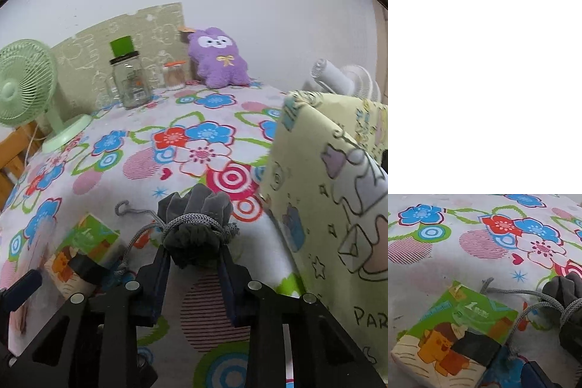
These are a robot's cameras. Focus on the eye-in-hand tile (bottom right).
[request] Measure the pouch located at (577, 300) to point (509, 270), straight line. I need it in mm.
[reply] 83 mm.
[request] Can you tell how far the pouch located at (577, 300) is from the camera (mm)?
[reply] 127 mm.
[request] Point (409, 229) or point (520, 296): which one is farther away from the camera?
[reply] Point (409, 229).
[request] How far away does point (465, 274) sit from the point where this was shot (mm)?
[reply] 182 mm.
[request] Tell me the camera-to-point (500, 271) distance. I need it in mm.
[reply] 191 mm.
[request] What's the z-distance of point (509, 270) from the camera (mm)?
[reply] 194 mm.
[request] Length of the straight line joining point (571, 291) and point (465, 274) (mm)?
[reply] 96 mm.
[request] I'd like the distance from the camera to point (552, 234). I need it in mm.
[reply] 265 mm.
